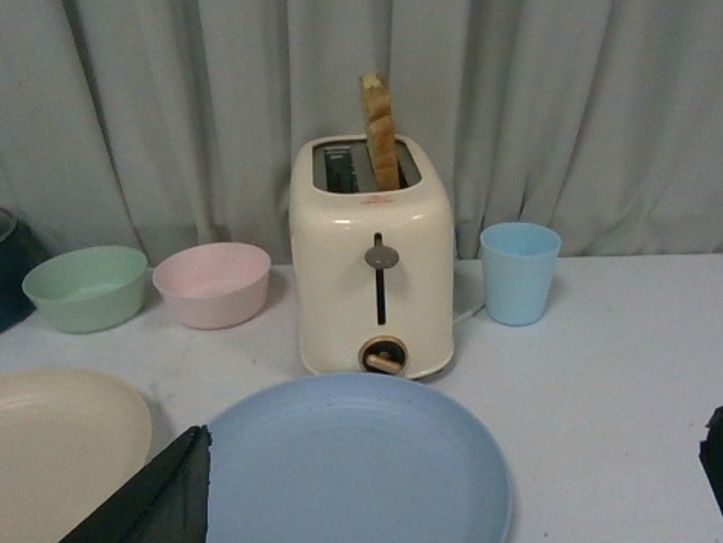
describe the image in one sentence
A cream toaster with a slice of bread sticking out stands on a white table in front of a grey curtain, with pastel bowls, plates and a blue cup around it and dark gripper fingers at the edges.
Work out how far point column 610, row 161 is from the blue plate at column 353, row 505. No need to be exact.
0.44 metres
At what distance from the camera does the blue plate at column 353, row 505 appear? No need to be exact.
0.40 metres
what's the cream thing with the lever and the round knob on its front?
a toaster
